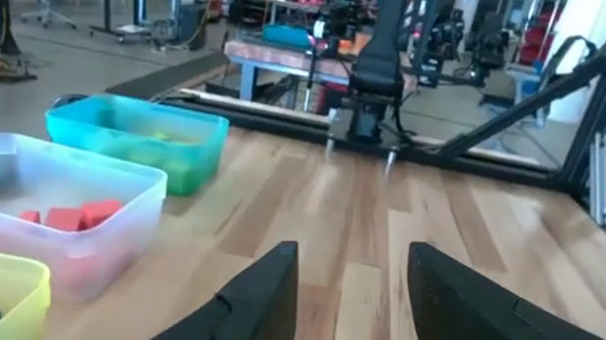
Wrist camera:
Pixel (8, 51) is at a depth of 3373 mm.
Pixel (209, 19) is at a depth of 4065 mm.
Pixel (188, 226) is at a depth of 443 mm.
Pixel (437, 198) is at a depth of 606 mm.
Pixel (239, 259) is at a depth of 405 mm.
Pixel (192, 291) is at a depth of 354 mm.
